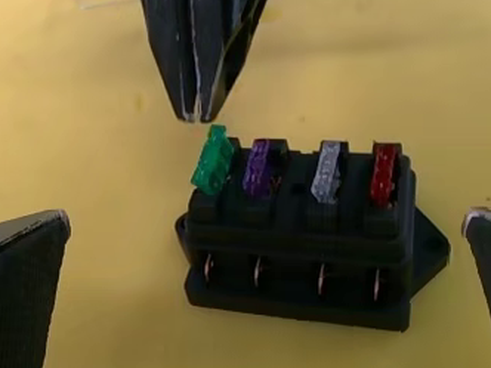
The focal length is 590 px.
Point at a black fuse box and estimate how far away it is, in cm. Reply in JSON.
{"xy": [348, 259], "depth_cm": 14.9}
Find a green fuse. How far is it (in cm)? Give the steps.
Pixel: (209, 176)
Edges: (203, 191), (225, 133)
Span in the image = √((225 − 203)² + (191 − 133)²) = 62 px
Physical span ≈ 1.8 cm
Distance from the camera = focal length × physical span / span in the image = 590 × 1.8 / 62 = 17.1 cm
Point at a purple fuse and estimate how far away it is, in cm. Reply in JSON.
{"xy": [256, 184], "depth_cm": 15.5}
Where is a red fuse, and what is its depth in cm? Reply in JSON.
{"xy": [386, 154], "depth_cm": 15.2}
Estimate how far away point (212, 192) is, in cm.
16.1
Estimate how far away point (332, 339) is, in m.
0.158
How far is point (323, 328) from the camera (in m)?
0.161
